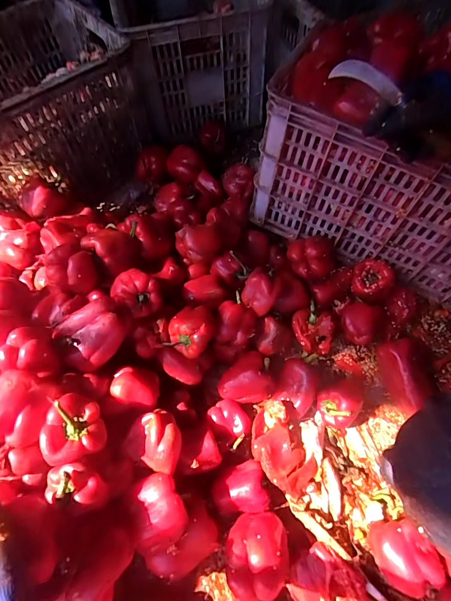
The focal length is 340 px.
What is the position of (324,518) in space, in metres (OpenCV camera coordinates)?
(0.153, 0.339, 0.524)

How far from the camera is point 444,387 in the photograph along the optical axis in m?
0.62

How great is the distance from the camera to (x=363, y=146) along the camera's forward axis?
0.53m

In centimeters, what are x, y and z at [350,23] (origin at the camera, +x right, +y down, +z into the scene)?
(23.0, -51.0, 62.2)

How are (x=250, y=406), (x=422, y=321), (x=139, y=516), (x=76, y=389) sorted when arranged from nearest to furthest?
(x=139, y=516) < (x=76, y=389) < (x=250, y=406) < (x=422, y=321)

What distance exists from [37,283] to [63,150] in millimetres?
352

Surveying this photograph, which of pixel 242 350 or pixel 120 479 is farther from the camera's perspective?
pixel 242 350

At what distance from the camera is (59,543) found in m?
0.40

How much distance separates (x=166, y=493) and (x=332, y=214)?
1.836ft

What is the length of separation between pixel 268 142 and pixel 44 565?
0.69 meters

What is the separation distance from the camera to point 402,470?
0.757 ft

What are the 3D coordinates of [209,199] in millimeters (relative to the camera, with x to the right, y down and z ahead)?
(-38, -245, 815)

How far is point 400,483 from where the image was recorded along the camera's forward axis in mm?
233

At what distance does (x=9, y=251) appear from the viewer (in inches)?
25.58

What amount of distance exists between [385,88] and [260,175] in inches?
11.49

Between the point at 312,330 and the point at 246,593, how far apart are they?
405mm

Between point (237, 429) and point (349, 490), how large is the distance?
20.8 cm

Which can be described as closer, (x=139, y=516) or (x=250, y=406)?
(x=139, y=516)

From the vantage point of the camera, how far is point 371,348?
0.68 meters

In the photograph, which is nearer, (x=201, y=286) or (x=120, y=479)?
(x=120, y=479)

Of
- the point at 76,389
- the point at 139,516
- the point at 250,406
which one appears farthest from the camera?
the point at 250,406

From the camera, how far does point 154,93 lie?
0.83 meters

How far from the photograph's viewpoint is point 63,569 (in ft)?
1.28
